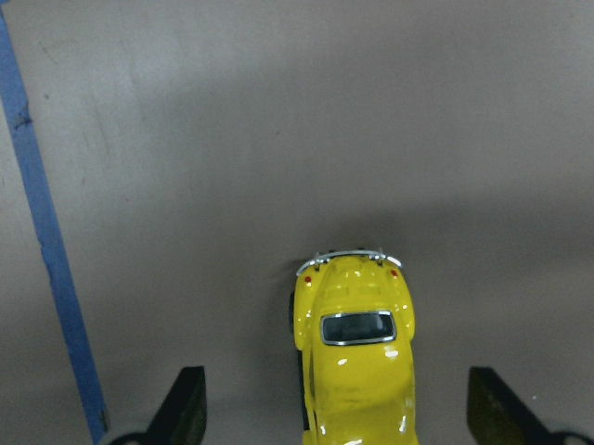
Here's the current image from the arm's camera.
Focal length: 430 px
To point straight at the car at pixel x=351, y=303, the robot's hand shifts in its camera picture up.
The camera depth at the car at pixel x=351, y=303 is 0.155 m.
